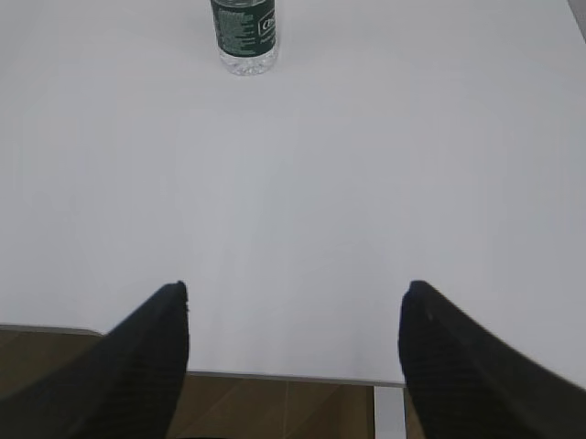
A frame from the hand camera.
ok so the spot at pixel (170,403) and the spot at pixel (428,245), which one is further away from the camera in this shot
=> the spot at pixel (428,245)
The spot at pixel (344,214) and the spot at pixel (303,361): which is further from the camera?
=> the spot at pixel (344,214)
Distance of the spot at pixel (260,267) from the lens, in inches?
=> 13.6 in
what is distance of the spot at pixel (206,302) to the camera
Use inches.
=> 13.1 in
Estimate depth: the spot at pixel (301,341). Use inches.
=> 12.5 in
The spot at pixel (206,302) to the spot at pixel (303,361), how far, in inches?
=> 3.3 in
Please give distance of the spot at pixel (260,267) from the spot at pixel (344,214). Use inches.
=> 3.3 in
